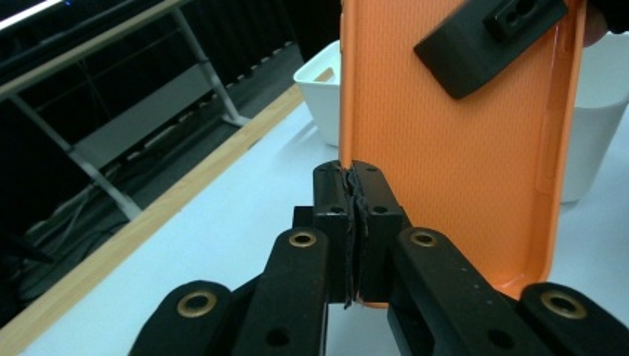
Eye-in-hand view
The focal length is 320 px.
Q: Give me the range from the camera to the case at pixel (445,149). I need it in m.
A: 0.116 m
Q: Give me the range from the camera to pixel (316,246). I need it in m.
A: 0.070 m
Q: Give me the range from the camera to pixel (215,160). I need it in m.
A: 0.500 m
